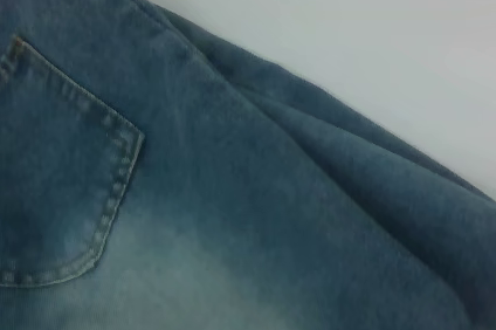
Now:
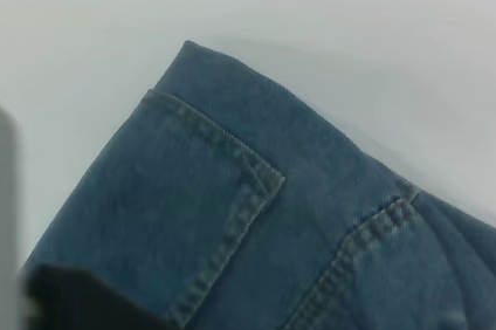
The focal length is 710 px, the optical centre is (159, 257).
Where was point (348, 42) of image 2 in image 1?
[443, 63]
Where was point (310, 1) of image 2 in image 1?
[398, 20]
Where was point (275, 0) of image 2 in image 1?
[356, 19]
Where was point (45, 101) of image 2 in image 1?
hidden
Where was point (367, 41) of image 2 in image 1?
[468, 62]
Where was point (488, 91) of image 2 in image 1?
out of view
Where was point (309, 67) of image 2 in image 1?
[394, 91]
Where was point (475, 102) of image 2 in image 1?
out of view
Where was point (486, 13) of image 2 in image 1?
out of view
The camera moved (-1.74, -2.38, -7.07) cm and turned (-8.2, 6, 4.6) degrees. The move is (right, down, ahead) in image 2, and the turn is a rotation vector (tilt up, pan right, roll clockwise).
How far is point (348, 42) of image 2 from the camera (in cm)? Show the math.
In image 1: (443, 63)
Lens distortion: small
Without the rotation = (443, 63) rotated by (8.2, -6, -4.6) degrees = (352, -62)
Parallax in y = -62 - 42 = -104 px
Pixels from centre = -62 - 257 = -319 px
Depth = (focal length · move down - pixels from centre · move ahead) / parallax = (710 · (-2.38) - (-319) · (-7.07)) / (-104) = (-1689.8 - 2255.33) / (-104) = -3945.13 / (-104) = 37.9 cm
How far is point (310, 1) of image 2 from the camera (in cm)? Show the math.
In image 1: (398, 20)
Lens distortion: small
Without the rotation = (398, 20) rotated by (8.2, -6, -4.6) degrees = (305, -107)
Parallax in y = -107 - 1 = -108 px
Pixels from centre = -107 - 257 = -364 px
Depth = (focal length · move down - pixels from centre · move ahead) / parallax = (710 · (-2.38) - (-364) · (-7.07)) / (-108) = (-1689.8 - 2573.48) / (-108) = -4263.28 / (-108) = 39.5 cm
